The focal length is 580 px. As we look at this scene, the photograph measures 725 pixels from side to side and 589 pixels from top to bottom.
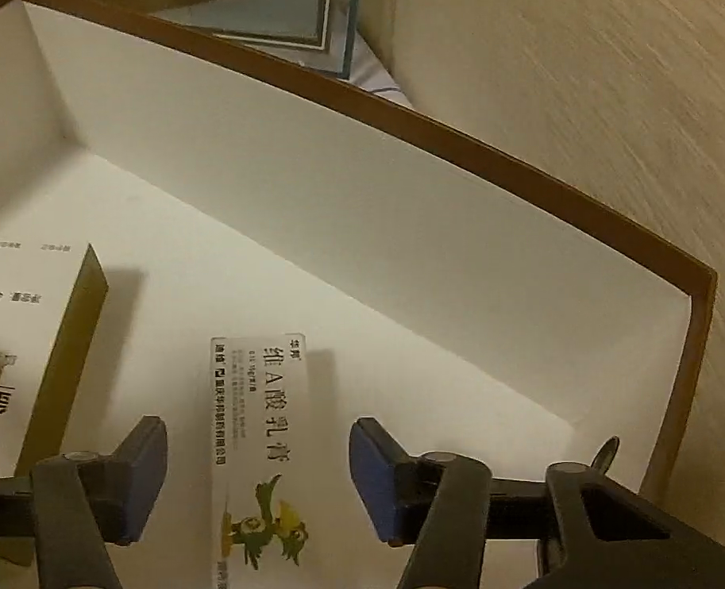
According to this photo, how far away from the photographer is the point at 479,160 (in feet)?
0.60

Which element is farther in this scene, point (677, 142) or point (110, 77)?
point (110, 77)

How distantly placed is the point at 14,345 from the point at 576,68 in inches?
10.30

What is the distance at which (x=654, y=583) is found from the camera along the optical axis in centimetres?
6.0

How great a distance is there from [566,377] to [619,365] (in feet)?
0.11

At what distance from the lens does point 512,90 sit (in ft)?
0.92

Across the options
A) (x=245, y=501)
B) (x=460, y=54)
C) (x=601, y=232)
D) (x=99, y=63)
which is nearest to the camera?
(x=601, y=232)

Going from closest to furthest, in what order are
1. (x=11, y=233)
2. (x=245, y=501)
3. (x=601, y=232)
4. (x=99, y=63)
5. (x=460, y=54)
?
(x=601, y=232), (x=245, y=501), (x=99, y=63), (x=11, y=233), (x=460, y=54)

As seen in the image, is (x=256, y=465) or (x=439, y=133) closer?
(x=439, y=133)

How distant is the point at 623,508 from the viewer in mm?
80

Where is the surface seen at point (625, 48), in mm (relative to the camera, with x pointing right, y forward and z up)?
(104, 199, 92)

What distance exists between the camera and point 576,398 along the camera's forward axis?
239 millimetres

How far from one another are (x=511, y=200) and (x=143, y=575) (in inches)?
7.51

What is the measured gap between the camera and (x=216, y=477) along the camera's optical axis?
8.02 inches

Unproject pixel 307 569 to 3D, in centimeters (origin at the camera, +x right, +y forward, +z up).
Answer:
(-1.6, 18.9, -9.4)

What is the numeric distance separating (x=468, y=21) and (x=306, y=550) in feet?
0.88

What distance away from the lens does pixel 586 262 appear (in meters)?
0.18

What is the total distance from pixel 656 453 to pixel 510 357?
0.11m

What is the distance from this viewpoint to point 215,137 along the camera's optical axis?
25.0 cm

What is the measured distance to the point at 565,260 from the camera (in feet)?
0.63

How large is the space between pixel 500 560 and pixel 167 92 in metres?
0.24

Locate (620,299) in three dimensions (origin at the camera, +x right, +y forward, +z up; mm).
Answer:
(87, 187, -2)

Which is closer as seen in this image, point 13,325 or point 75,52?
point 13,325
